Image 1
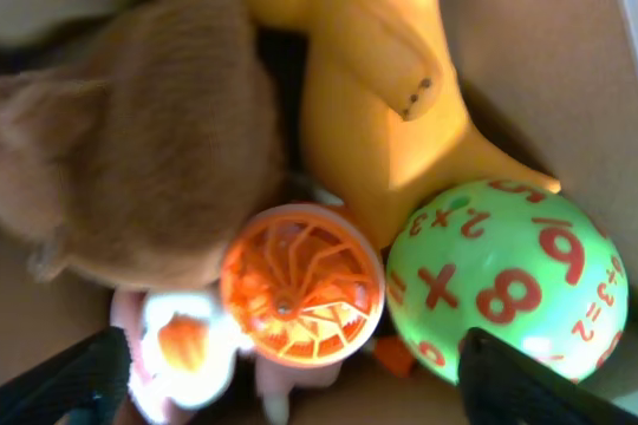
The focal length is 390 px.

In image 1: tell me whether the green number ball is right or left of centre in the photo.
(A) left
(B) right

(B) right

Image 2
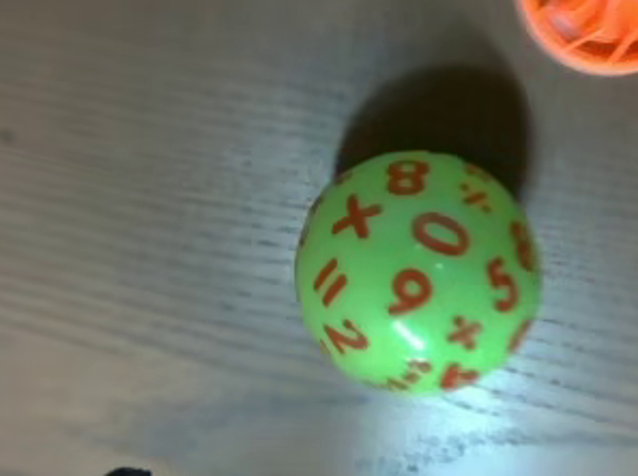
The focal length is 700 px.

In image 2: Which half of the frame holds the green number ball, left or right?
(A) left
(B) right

(B) right

